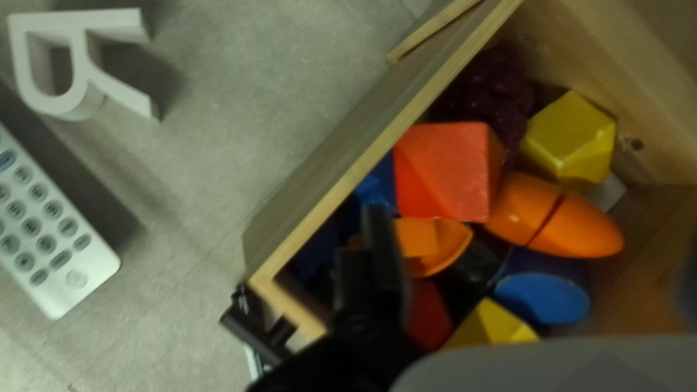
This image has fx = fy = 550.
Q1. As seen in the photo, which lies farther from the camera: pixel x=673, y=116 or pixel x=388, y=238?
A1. Pixel x=673, y=116.

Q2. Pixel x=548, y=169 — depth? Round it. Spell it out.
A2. Twenty-nine centimetres.

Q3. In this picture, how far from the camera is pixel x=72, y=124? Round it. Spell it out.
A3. Thirty-one centimetres.

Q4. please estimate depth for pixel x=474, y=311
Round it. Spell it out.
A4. Twenty-nine centimetres.

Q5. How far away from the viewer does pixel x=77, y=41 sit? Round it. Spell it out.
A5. Twenty-seven centimetres.

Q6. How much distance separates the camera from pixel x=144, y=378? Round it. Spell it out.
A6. Thirty-two centimetres.

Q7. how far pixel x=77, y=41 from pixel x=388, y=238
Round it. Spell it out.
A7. Twenty-two centimetres.

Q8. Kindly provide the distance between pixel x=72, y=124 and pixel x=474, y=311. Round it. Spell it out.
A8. Twenty-four centimetres.

